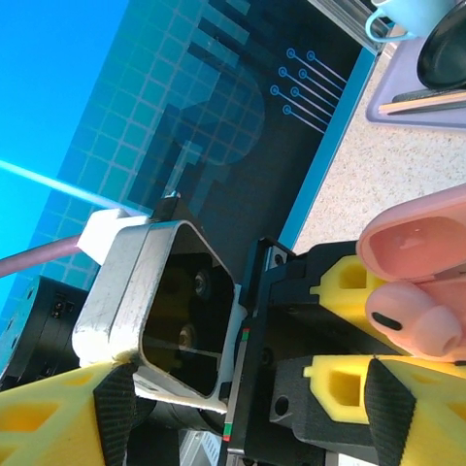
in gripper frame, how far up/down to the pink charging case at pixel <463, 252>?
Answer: The gripper should go 27 mm up.
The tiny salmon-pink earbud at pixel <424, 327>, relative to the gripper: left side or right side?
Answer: Right, judging by the image.
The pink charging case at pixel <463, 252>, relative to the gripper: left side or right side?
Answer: Right, judging by the image.
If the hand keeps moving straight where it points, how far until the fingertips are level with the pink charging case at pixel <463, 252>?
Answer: It's 14 mm.
